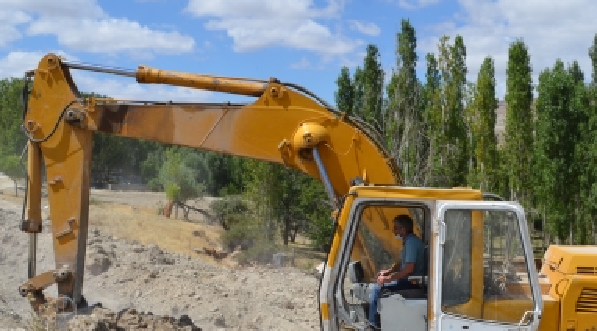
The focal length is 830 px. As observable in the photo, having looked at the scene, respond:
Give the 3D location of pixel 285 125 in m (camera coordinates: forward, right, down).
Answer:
(8.75, -0.14, -0.42)

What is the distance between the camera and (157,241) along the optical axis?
96.8 ft

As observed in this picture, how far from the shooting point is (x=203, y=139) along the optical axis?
914 centimetres

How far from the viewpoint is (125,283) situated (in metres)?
15.5

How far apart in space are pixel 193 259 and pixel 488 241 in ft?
48.5

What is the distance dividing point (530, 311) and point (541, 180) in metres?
25.5

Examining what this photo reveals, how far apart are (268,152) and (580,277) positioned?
3472 millimetres

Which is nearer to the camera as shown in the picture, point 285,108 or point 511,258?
point 511,258

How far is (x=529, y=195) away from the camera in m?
32.6

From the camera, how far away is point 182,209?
152 ft

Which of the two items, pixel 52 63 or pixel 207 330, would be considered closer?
pixel 52 63

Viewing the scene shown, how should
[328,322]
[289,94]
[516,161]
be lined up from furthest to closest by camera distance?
[516,161], [289,94], [328,322]

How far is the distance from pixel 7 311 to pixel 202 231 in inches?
938

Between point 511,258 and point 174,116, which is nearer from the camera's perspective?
point 511,258

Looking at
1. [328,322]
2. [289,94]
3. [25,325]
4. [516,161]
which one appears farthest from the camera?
[516,161]

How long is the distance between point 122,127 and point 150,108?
44cm

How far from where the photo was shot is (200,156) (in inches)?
2078

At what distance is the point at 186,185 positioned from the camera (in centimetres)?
4493

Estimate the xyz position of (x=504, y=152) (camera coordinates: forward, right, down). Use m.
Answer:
(32.70, 8.05, -0.51)

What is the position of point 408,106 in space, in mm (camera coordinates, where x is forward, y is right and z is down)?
(27034, 3565, -1891)

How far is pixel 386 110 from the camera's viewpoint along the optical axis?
27.9m

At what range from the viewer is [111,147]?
65736mm

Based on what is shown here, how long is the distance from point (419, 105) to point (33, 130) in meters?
19.9
